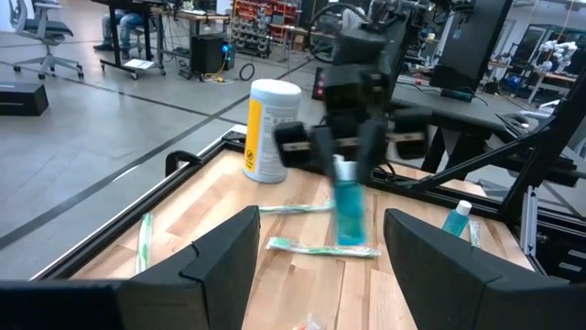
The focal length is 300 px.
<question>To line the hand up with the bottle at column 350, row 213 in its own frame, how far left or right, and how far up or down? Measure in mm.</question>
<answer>right by 47 millimetres, down by 96 millimetres</answer>
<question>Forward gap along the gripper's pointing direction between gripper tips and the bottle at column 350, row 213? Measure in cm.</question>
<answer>approximately 18.3 centimetres</answer>
